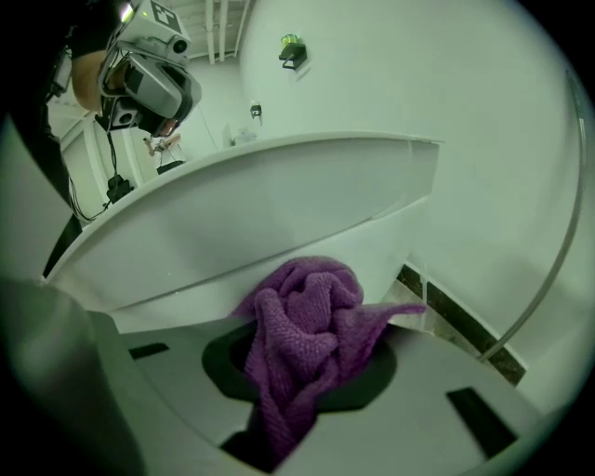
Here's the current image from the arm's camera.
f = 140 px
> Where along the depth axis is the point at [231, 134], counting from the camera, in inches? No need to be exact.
35 in
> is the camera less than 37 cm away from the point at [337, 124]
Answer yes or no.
no
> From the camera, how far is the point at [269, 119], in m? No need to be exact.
1.13 m
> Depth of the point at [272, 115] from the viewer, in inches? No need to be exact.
41 in
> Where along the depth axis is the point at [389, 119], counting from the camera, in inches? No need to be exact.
13 in
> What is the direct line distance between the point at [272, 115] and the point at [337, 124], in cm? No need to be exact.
86 cm
